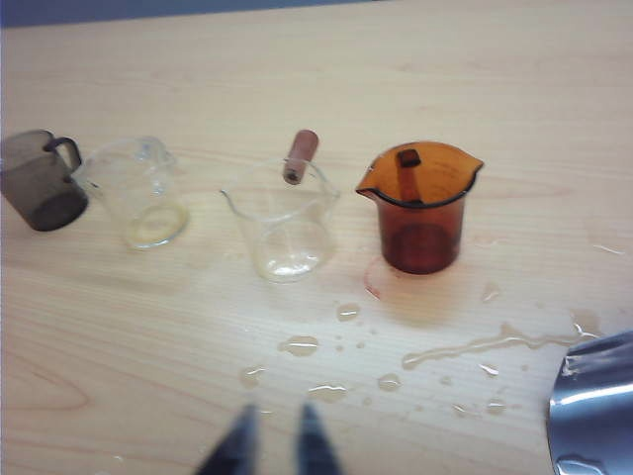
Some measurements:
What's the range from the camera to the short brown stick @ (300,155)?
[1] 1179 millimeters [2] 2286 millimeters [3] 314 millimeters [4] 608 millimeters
3
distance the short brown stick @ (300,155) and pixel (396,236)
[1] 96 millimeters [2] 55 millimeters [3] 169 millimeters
1
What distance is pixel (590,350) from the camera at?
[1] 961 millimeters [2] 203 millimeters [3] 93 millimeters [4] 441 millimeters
2
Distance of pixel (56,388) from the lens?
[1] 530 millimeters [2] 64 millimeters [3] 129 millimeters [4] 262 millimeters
4
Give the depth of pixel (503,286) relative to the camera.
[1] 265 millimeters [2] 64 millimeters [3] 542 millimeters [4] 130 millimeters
1
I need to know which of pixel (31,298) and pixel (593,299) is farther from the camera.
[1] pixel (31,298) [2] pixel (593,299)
1
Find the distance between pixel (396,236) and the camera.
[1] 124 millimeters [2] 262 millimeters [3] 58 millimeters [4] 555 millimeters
2
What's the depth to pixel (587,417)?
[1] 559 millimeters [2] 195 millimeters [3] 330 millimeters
2
